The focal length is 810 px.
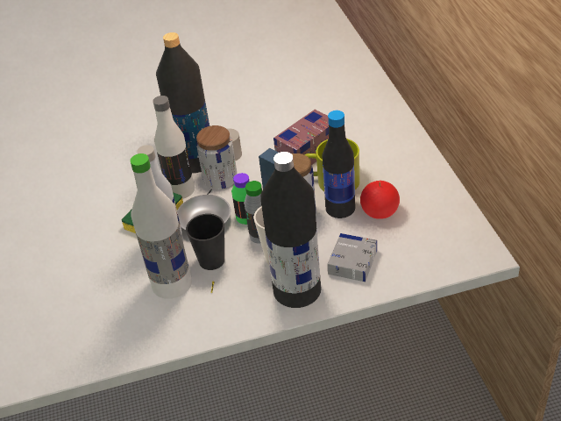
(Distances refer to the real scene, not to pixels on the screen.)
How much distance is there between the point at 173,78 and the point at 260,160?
23.6 centimetres

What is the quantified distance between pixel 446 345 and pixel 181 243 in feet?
3.490

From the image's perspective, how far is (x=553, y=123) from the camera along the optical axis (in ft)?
4.707

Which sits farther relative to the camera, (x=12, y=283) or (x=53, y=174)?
(x=53, y=174)

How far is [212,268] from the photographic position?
1528 millimetres

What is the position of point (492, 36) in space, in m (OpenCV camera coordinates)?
(0.416, -0.342, 1.587)

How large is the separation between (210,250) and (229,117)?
494 millimetres

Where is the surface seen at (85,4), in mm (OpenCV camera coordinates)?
(-566, -597, 2346)

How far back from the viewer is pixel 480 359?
2.108 m

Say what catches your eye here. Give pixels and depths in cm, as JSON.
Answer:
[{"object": "jar", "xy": [216, 157], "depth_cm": 163.3}, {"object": "cup", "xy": [209, 248], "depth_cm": 148.1}]

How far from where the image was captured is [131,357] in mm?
1395

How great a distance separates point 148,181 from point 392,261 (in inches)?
19.03

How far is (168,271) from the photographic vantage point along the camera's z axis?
4.719ft

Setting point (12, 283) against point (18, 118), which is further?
point (18, 118)

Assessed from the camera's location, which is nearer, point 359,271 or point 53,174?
point 359,271

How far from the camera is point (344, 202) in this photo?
1577mm

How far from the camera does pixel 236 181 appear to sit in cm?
155.4

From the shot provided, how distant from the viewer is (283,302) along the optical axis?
4.742 ft
